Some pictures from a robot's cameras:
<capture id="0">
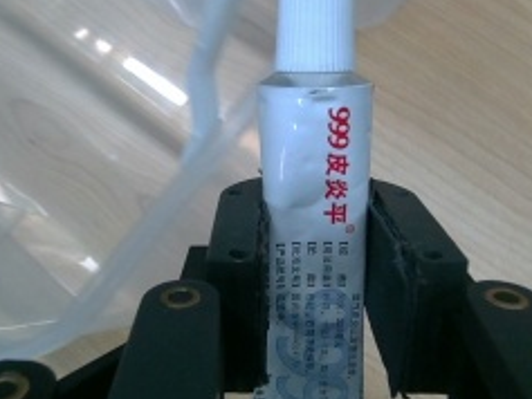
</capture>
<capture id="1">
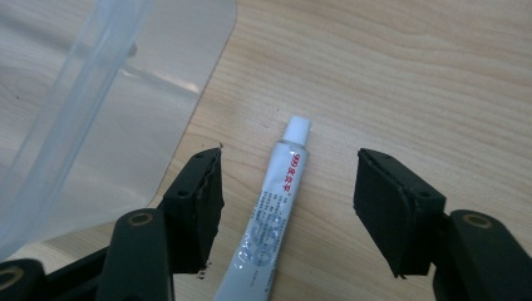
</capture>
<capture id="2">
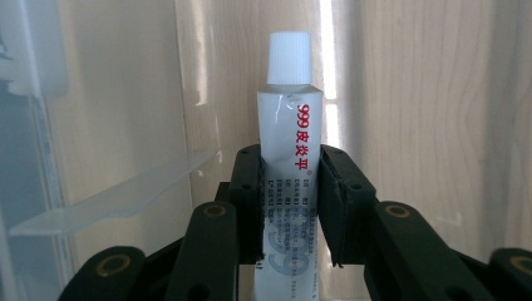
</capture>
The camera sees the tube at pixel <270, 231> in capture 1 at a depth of 0.156 m.
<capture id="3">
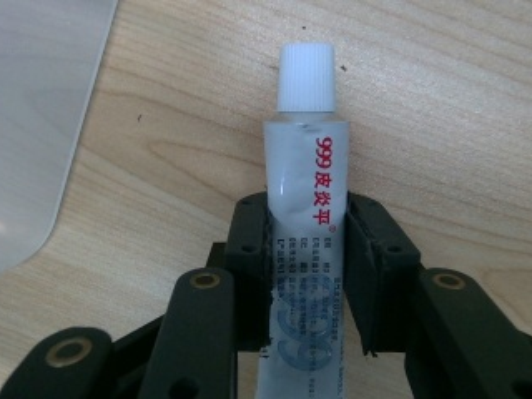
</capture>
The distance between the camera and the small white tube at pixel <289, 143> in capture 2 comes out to 0.087 m.
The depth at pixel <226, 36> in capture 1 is 0.187 m.
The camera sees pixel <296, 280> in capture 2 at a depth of 0.094 m.
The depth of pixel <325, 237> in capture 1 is 0.169 m.
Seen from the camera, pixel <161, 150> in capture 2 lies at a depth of 0.150 m.
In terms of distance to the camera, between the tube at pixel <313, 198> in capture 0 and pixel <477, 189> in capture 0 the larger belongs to pixel <477, 189> in capture 0.
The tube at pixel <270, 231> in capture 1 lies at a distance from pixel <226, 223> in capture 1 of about 0.033 m.
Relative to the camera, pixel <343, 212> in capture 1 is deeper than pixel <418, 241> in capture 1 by 0.099 m.
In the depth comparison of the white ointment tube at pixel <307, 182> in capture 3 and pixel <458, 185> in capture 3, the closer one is the white ointment tube at pixel <307, 182> in capture 3.
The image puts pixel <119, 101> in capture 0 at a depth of 0.269 m.
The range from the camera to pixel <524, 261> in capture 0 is 0.230 m.
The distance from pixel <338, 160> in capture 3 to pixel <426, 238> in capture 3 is 0.050 m.
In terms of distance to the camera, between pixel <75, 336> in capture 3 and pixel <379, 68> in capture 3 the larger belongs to pixel <379, 68> in capture 3.
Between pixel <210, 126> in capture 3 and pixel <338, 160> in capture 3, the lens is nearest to pixel <338, 160> in capture 3.
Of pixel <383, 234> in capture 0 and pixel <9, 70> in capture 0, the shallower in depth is pixel <383, 234> in capture 0.
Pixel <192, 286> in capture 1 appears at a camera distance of 0.171 m.
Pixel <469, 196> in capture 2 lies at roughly 0.151 m from the camera.
